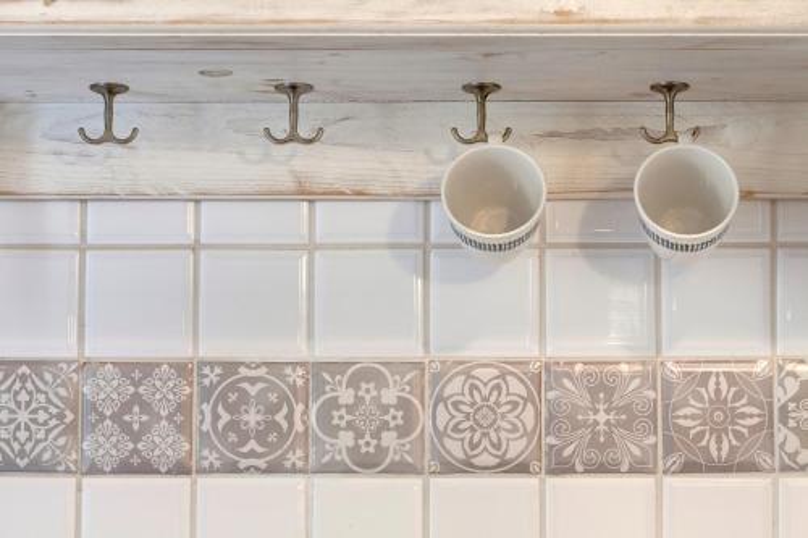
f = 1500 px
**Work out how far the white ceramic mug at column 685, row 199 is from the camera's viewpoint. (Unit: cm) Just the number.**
131.5

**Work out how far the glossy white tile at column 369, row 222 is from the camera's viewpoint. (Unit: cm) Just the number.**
135.8

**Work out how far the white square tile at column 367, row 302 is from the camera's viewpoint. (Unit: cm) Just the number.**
135.9

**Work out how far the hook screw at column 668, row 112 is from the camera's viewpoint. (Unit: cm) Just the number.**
125.7

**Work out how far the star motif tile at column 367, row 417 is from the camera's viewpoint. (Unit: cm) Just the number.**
135.7

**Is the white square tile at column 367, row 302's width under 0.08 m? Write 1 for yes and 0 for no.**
0

